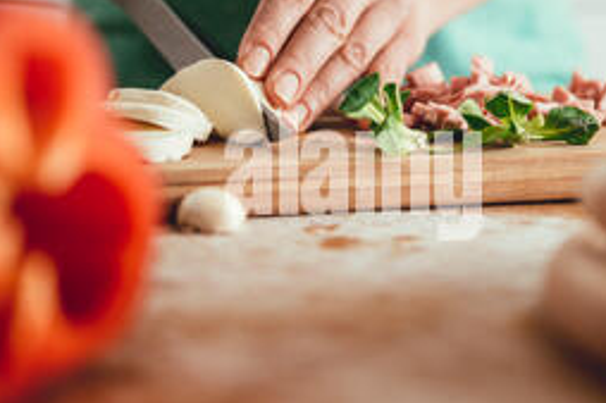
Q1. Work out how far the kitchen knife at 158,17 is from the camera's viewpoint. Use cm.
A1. about 94.9cm

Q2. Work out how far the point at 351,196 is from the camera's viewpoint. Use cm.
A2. about 77.8cm

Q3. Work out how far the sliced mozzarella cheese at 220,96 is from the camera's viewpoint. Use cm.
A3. about 85.7cm

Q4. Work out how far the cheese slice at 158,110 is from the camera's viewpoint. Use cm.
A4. about 80.9cm

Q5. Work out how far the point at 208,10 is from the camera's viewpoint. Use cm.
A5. about 107.7cm

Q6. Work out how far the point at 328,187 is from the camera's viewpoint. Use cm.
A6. about 77.3cm

